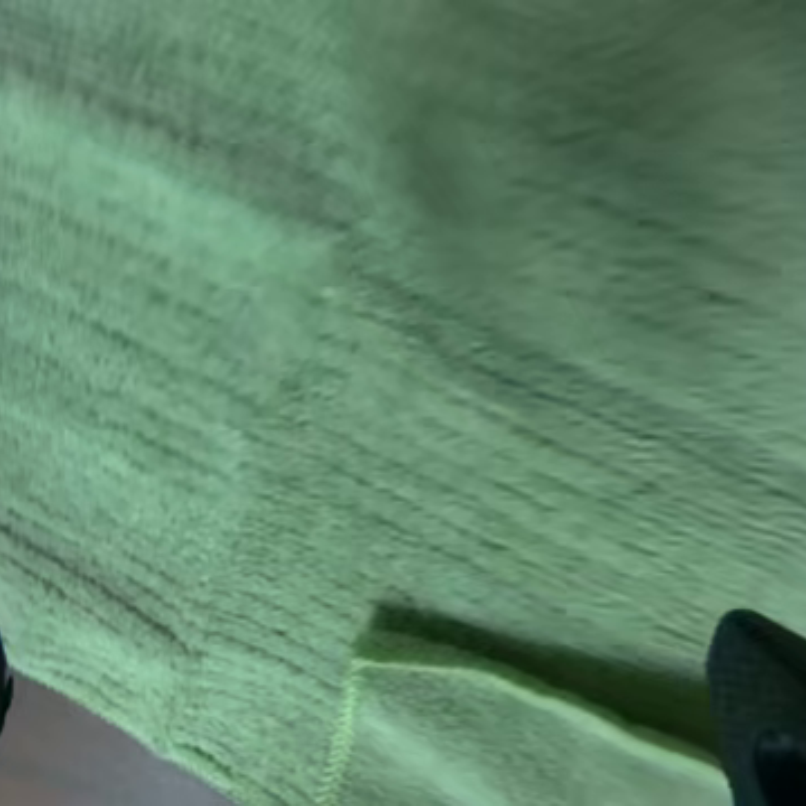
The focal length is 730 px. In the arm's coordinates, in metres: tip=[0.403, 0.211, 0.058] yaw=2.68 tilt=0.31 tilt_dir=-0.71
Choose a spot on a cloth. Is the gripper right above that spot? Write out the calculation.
Cloth: pixel (498, 316)
Where the gripper would land: (440, 459)
Error right in the picture ≈ 0.010 m
Error up in the picture ≈ 0.032 m
Picture right, in the arm's axes = (cos(yaw), sin(yaw)) = (cos(2.68), sin(2.68)) = (-0.895, 0.445)
Picture up, in the arm's axes = (-sin(yaw), cos(yaw)) = (-0.445, -0.895)
Move = error right × picture right + error up × picture up = 0.010 × (-0.895, 0.445) + 0.032 × (-0.445, -0.895) = (-0.023, -0.024) m
Goal = tip + move = (0.403, 0.211) + (-0.023, -0.024) = (0.380, 0.187) m
Length of the move = √((-0.023)² + (-0.024)²) = 0.033 m
Lined up (within 0.02 m)? 0.033 ≥ 0.02, so no
